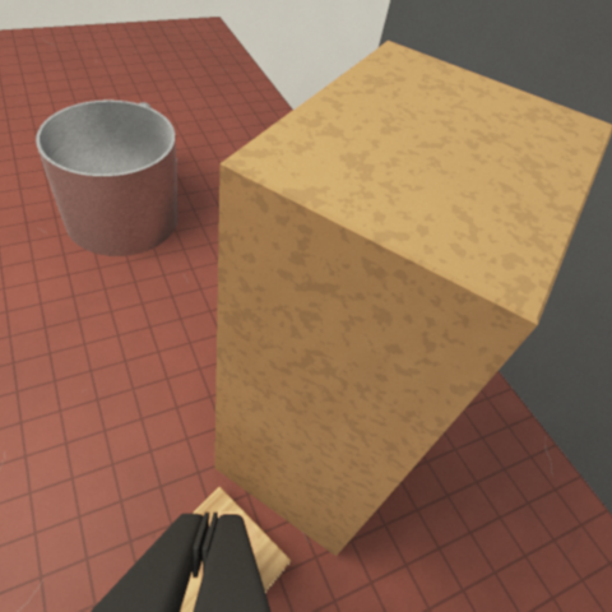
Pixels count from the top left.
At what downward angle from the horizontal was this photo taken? Around 50 deg
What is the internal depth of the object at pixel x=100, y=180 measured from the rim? Around 70 mm
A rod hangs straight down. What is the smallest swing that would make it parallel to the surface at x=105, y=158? Around 2 deg
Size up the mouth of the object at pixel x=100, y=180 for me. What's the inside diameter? Around 86 mm
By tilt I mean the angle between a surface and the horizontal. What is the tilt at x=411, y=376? Around 90 deg
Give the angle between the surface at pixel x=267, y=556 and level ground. Around 0 deg
